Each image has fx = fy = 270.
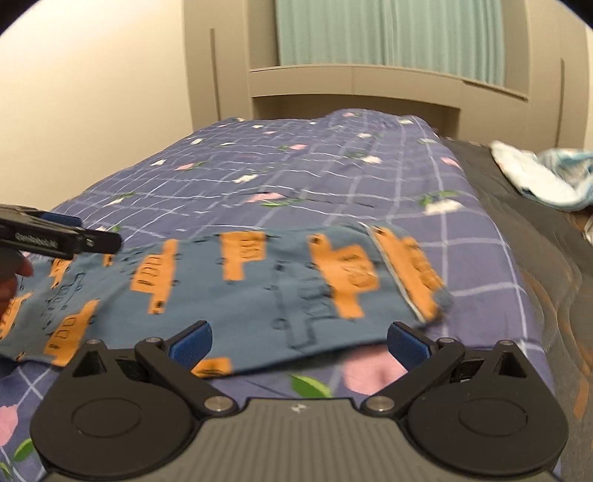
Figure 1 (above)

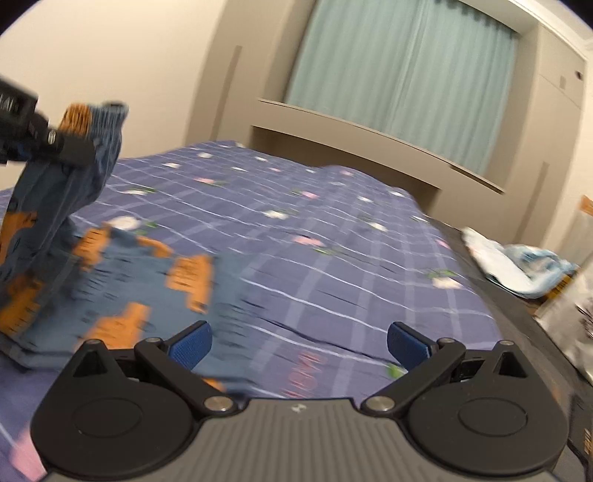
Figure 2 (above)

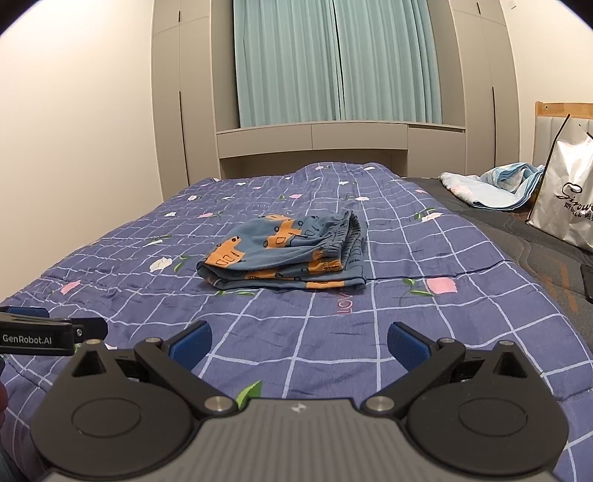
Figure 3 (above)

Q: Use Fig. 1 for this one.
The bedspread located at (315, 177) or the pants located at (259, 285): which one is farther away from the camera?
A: It would be the bedspread.
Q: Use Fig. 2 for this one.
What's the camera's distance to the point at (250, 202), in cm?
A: The point at (250, 202) sits about 56.4 centimeters away.
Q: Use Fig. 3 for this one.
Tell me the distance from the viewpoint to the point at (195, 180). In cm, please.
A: 192.7 centimeters or so.
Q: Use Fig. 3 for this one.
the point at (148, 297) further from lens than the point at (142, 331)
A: yes
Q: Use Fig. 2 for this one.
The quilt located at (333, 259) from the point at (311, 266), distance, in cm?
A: About 5.0 centimeters apart.
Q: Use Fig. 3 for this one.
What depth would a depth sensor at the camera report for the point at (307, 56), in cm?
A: I'd say 185.4 centimeters.
